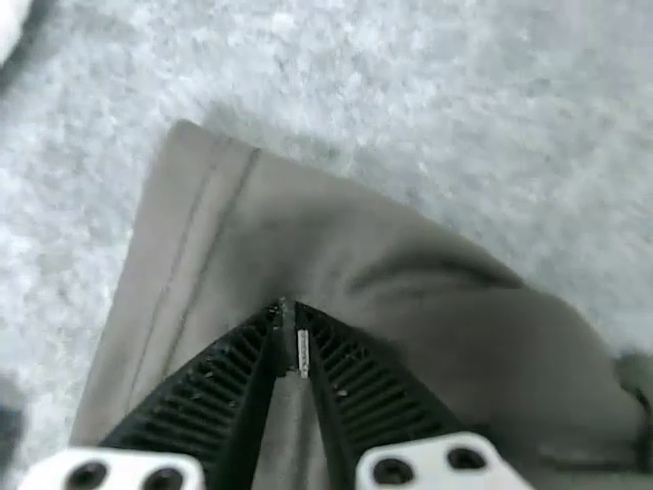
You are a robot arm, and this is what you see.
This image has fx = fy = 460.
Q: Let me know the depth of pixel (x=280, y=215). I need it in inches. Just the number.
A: 4.5
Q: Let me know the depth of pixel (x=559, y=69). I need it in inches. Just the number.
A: 4.3
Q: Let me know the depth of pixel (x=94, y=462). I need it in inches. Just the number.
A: 2.9
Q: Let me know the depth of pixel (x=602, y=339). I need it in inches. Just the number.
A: 4.9
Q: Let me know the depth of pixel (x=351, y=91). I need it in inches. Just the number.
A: 4.3
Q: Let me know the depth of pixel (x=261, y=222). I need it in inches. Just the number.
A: 4.5
